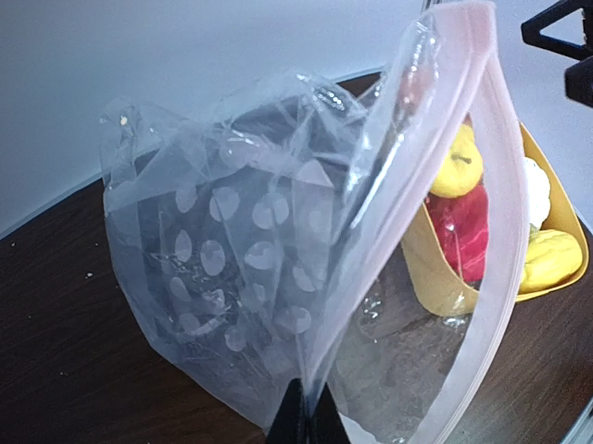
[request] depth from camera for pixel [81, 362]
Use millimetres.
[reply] roughly 297 mm
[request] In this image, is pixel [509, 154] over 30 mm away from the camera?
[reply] yes
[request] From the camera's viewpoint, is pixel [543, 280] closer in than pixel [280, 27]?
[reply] yes
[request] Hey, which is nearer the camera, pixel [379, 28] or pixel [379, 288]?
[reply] pixel [379, 288]
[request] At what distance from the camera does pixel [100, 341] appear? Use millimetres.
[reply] roughly 313 mm
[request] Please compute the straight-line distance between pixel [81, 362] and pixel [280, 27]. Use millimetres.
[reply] roughly 581 mm
